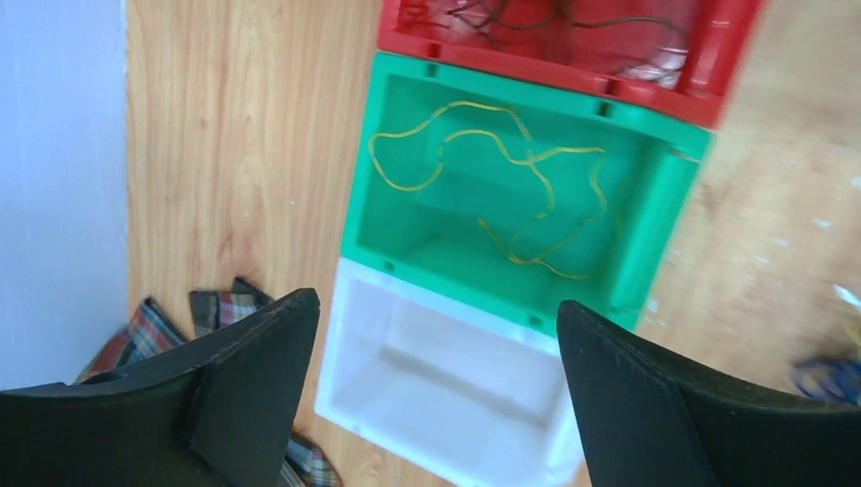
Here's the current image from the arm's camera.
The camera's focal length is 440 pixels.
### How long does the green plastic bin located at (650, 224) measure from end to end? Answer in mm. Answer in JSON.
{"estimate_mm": 179}

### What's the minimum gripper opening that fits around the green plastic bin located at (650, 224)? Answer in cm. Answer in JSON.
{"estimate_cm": 11.8}

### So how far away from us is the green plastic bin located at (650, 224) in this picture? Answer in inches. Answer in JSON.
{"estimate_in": 9.3}

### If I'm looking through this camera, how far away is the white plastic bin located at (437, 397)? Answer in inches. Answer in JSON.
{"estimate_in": 13.4}

